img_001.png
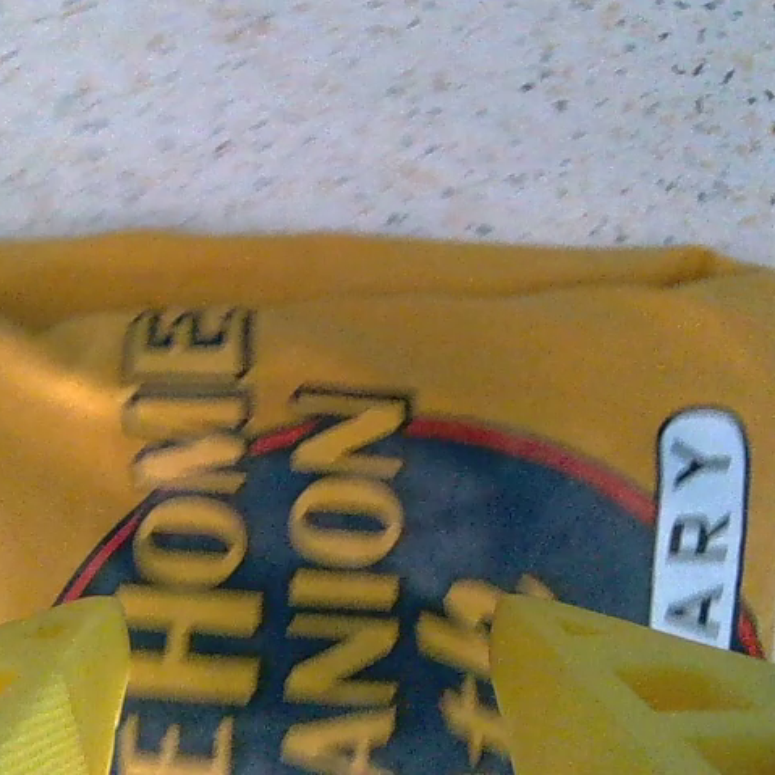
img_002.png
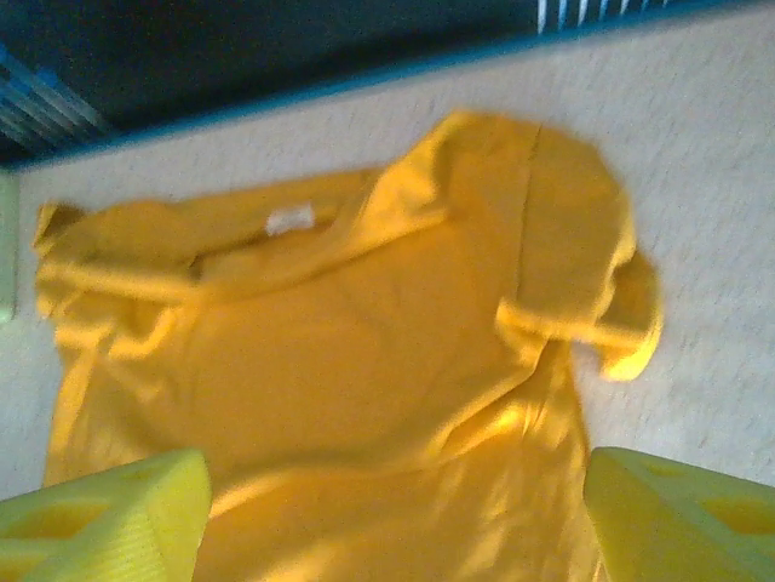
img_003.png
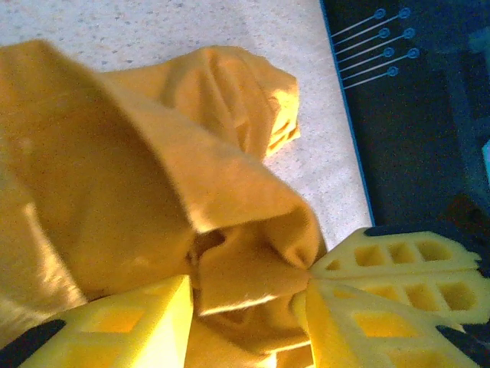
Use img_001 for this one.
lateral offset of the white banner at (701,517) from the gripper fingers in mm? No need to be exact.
To line the gripper up with the white banner at (701,517), it needs to move 78 millimeters to the right.
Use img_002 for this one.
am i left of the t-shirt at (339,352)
no
